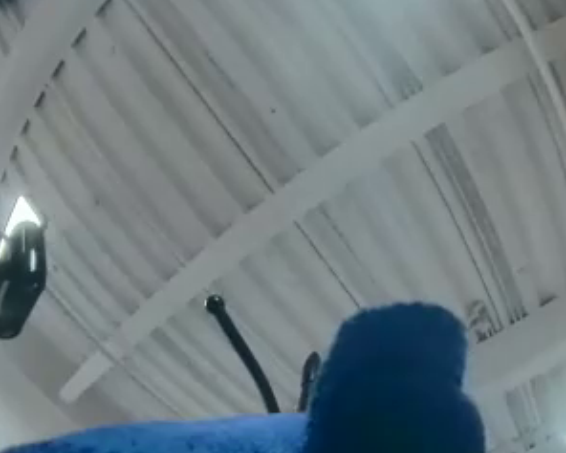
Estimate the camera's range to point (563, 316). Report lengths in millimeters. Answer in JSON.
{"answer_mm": 1271}
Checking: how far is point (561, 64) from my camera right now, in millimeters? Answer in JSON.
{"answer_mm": 1088}
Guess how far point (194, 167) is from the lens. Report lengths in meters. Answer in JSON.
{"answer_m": 1.66}
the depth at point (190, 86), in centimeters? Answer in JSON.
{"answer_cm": 153}
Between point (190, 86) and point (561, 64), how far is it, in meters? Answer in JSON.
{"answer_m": 2.02}
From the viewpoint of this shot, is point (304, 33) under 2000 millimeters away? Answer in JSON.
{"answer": true}
